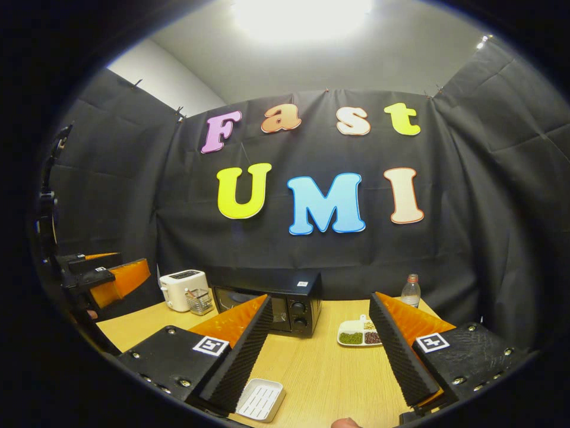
### I want to know how far pixel (405, 178) is from the camera. Report lengths in inches. Answer in JSON.
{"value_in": 29.6}

### How far into the scene is pixel (358, 128), counting from the camera, in inches? Answer in JSON.
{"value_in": 33.9}

### Pixel (237, 254) vs pixel (164, 195), which is nearer the lens? Answer in JSON.
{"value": "pixel (237, 254)"}

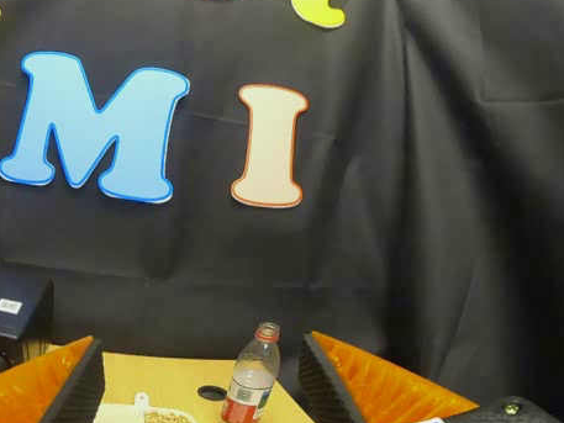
### I want to know how far pixel (331, 162) is from the camera. Report lengths in inches. Answer in JSON.
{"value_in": 35.9}

### How far into the scene is pixel (174, 348), counting from the camera, in inches? Answer in JSON.
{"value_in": 29.3}

### Pixel (485, 197) vs pixel (11, 135), which is nearer the lens? Answer in JSON.
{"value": "pixel (11, 135)"}

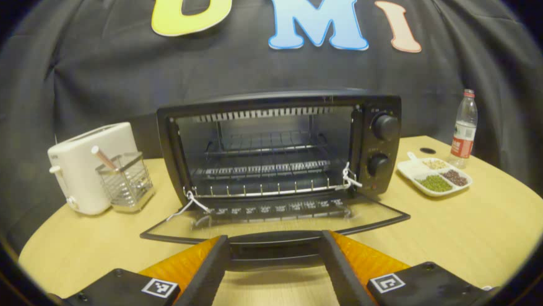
### I want to know how far pixel (176, 189) is from the camera. Report lengths in inches. Answer in JSON.
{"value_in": 11.2}

### How far into the scene is the door handle at (274, 252), counting from the camera, in inches? Answer in JSON.
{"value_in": 5.6}

### Pixel (184, 200) vs the black electric oven at (379, 106), which is nearer the lens? Answer in JSON.
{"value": "black electric oven at (379, 106)"}

